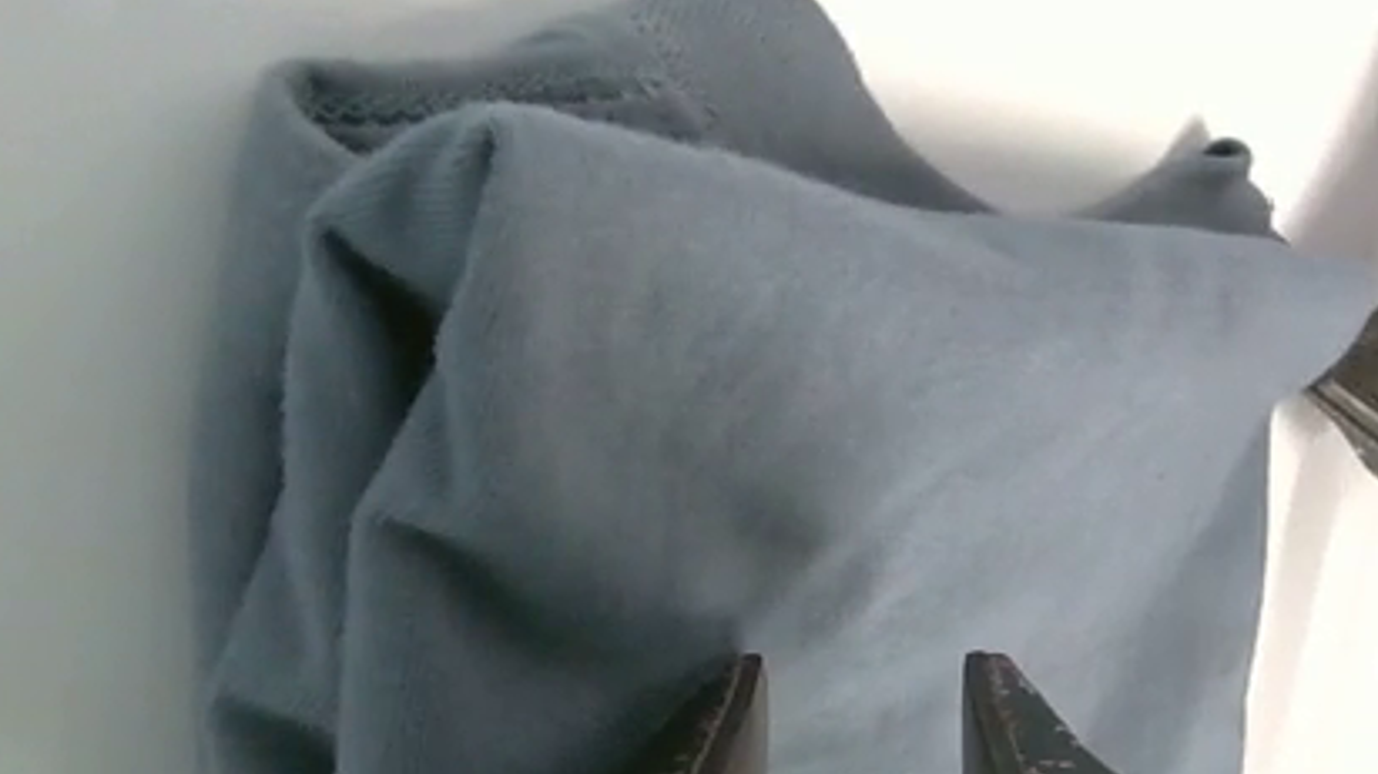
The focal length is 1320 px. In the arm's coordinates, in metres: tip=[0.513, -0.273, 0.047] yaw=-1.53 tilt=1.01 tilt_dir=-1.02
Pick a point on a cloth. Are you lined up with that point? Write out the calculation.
Cloth: at (628, 376)
Going straight down, the gripper lands at: (756, 628)
Error right in the picture ≈ -0.020 m
Error up in the picture ≈ 0.039 m
Picture right, in the arm's axes = (cos(yaw), sin(yaw)) = (cos(-1.53), sin(-1.53)) = (0.041, -0.999)
Picture up, in the arm's axes = (-sin(yaw), cos(yaw)) = (0.999, 0.041)
Move = error right × picture right + error up × picture up = -0.020 × (0.041, -0.999) + 0.039 × (0.999, 0.041) = (0.038, 0.022) m
Target = tip + move = (0.513, -0.273) + (0.038, 0.022) = (0.551, -0.251) m
Distance to move = √(0.038² + 0.022²) = 0.044 m
Lined up (within 0.02 m)? 0.044 ≥ 0.02, so no
